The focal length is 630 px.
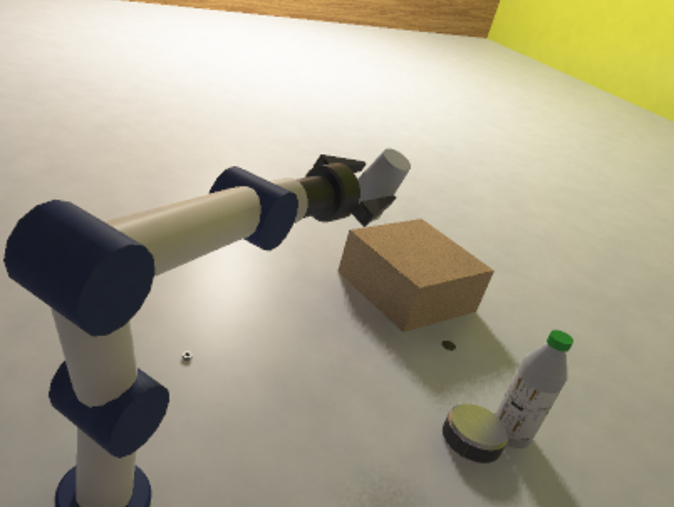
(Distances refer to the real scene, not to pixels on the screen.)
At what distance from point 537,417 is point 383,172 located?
405mm

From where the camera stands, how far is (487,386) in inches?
41.12

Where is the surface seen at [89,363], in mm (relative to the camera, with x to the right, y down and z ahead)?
(-208, 93, 508)

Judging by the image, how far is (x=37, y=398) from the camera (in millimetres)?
786

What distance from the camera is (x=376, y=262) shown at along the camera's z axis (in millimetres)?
1145

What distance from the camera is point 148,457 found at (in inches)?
29.73

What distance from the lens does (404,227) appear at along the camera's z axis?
1254 mm

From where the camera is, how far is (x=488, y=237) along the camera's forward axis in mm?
1529

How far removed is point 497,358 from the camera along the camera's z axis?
3.671 ft

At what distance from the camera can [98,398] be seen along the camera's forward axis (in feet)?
1.78

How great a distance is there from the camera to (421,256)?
1.17m

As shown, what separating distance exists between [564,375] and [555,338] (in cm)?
5.5

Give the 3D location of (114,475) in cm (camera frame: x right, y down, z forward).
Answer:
(-22.3, 22.5, 61.1)

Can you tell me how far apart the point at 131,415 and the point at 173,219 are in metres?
0.18

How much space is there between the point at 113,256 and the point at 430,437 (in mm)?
615

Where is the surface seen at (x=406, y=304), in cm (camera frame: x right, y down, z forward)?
(11.7, 8.8, 110.0)

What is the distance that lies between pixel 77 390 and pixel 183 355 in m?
0.38

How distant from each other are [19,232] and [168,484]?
40.6cm
